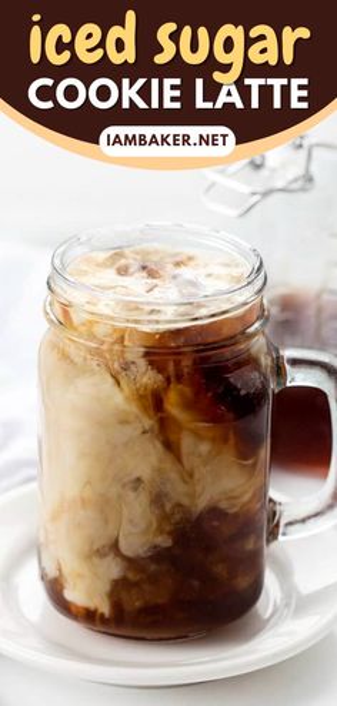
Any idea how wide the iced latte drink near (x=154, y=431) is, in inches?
Approximately 2.9 in
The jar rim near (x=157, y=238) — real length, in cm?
Approximately 7.4 cm
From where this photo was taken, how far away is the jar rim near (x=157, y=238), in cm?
Approximately 74.4 cm
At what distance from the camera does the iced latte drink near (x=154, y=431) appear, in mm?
Approximately 689 mm
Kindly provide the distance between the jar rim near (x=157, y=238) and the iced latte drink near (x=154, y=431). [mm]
Approximately 86 mm
